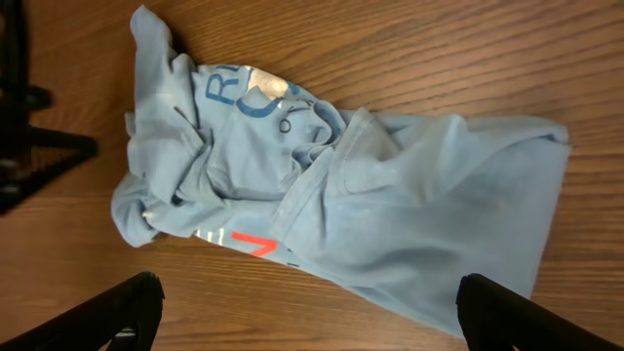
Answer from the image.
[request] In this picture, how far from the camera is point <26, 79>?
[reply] Somewhere near 0.477 metres.
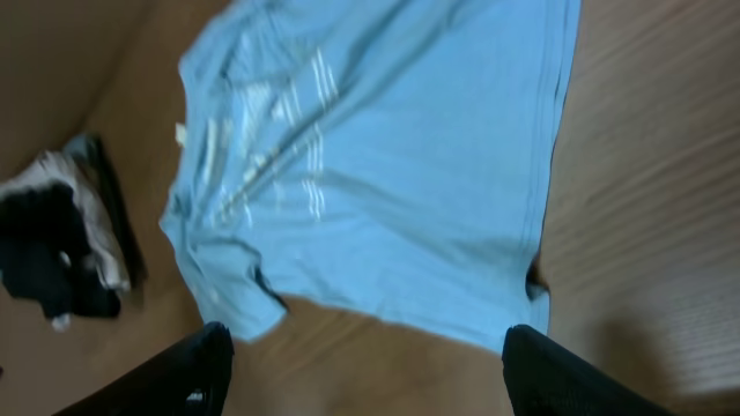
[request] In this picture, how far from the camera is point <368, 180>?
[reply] Somewhere near 0.427 metres.
